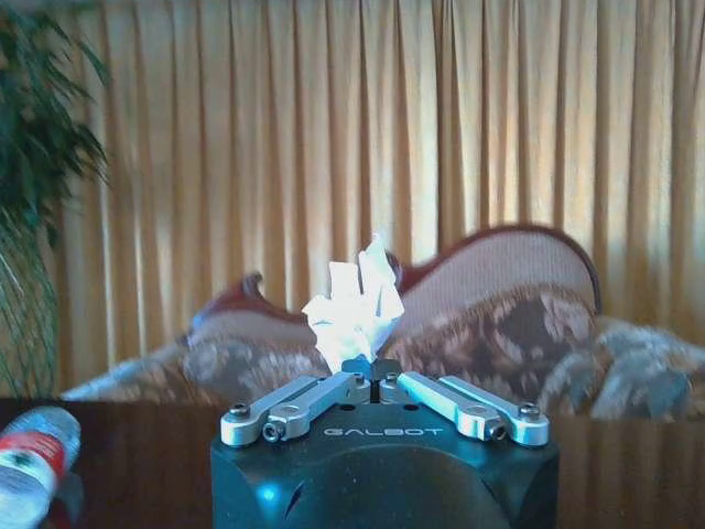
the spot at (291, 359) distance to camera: 156 cm
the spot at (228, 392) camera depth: 150 cm
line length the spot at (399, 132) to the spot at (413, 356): 125 cm
